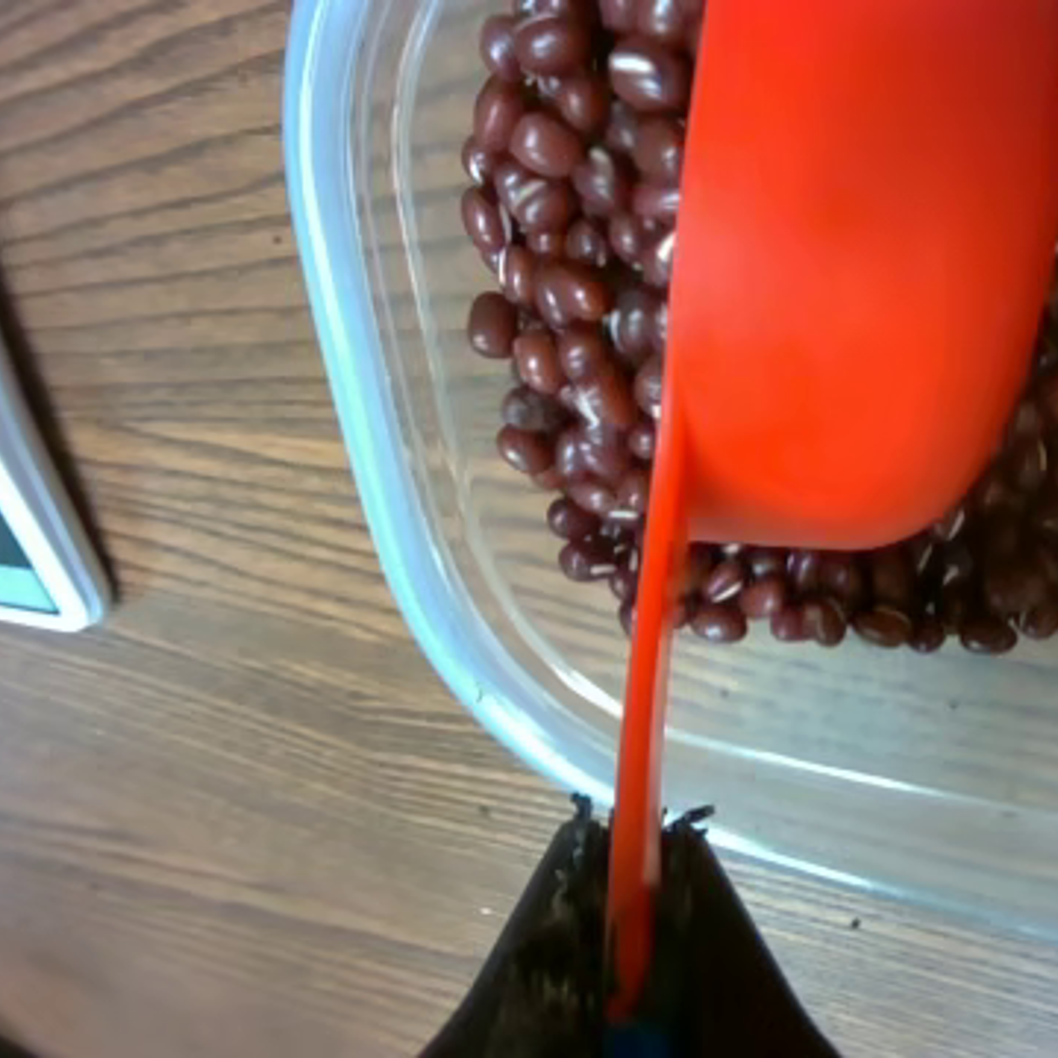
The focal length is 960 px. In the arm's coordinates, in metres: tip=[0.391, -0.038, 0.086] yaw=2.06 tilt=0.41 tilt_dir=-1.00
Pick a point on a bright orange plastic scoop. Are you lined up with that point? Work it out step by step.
Bright orange plastic scoop: pixel (880, 127)
Where the gripper would land: (788, 638)
Error right in the picture ≈ 0.010 m
Error up in the picture ≈ 0.067 m
Picture right, in the arm's axes = (cos(yaw), sin(yaw)) = (cos(2.06), sin(2.06)) = (-0.470, 0.883)
Picture up, in the arm's axes = (-sin(yaw), cos(yaw)) = (-0.883, -0.470)
Move = error right × picture right + error up × picture up = 0.010 × (-0.470, 0.883) + 0.067 × (-0.883, -0.470) = (-0.064, -0.023) m
Goal = tip + move = (0.391, -0.038) + (-0.064, -0.023) = (0.327, -0.061) m
Distance to move = √((-0.064)² + (-0.023)²) = 0.068 m
Lined up (within 0.02 m)? 0.068 ≥ 0.02, so no
